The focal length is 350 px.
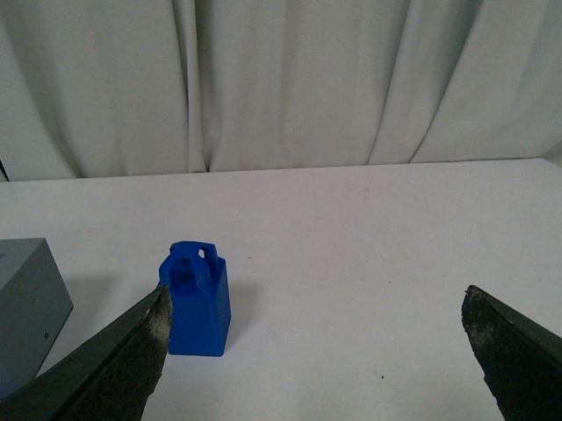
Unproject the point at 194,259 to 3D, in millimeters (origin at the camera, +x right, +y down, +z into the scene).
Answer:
(-62, 32, 249)

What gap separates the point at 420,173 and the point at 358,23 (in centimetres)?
26.9

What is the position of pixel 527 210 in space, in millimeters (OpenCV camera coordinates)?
(356, -7, 501)

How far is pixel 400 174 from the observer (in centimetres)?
60.8

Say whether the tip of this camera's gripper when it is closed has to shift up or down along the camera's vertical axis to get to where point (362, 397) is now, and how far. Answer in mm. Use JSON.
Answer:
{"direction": "down", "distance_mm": 114}

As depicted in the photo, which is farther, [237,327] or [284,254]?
[284,254]

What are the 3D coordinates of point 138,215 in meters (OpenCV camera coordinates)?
(-0.199, 0.001, 0.485)

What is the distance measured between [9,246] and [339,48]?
0.464 meters

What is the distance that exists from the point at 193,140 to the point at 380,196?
305mm

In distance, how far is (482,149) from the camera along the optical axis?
641 millimetres

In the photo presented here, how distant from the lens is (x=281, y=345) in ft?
0.983

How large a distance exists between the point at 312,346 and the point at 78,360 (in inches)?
10.02

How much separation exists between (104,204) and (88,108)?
0.148m

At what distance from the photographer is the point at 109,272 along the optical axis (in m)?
0.382

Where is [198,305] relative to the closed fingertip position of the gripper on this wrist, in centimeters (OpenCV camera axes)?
(-7.1, 4.6, 16.2)

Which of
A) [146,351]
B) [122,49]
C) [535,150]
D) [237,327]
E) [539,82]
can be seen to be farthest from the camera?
[535,150]

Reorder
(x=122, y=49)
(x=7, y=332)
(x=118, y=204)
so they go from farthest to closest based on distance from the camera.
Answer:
1. (x=118, y=204)
2. (x=122, y=49)
3. (x=7, y=332)

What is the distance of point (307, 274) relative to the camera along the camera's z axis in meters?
0.380

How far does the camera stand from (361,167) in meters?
0.632

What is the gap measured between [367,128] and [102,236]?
17.21 inches

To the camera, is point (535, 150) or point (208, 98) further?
point (535, 150)

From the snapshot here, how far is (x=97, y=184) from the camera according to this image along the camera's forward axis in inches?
22.43

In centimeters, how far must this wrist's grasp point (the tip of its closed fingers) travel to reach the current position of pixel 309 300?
25.5

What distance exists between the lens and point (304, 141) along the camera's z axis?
0.594 metres

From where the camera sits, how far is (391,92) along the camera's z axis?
0.539 metres

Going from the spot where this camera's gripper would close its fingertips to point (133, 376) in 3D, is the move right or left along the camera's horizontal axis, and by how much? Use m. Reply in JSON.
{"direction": "left", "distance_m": 0.041}

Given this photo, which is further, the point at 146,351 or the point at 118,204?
the point at 118,204
